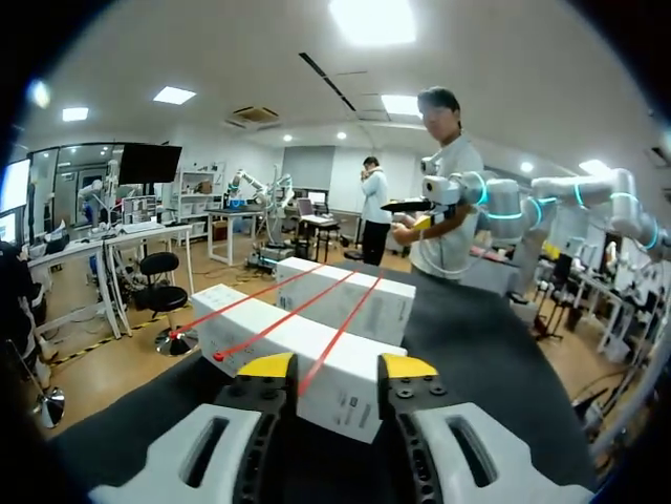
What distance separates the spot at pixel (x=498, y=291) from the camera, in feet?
5 ft.
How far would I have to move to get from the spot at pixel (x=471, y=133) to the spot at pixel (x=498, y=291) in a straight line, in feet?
10 ft.
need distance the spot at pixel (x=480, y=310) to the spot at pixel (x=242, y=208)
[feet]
11 ft.
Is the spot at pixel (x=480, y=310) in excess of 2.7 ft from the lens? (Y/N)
N.
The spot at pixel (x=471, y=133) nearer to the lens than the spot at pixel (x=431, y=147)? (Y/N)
Y.
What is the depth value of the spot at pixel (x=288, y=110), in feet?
11 ft.
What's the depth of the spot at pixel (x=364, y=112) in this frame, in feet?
11 ft.
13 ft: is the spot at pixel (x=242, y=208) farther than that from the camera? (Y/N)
N.
